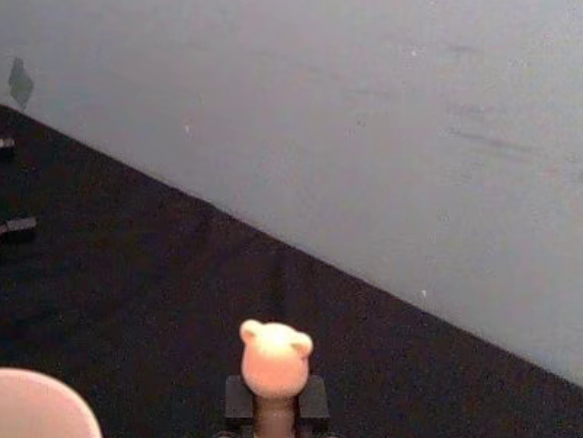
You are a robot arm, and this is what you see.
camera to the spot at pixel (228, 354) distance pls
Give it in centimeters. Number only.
43.6
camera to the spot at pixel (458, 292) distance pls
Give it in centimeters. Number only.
48.5
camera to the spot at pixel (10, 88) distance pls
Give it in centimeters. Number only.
80.4
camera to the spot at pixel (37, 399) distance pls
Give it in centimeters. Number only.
30.9
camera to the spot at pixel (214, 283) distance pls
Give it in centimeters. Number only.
50.5
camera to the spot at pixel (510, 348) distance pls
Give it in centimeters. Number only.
47.5
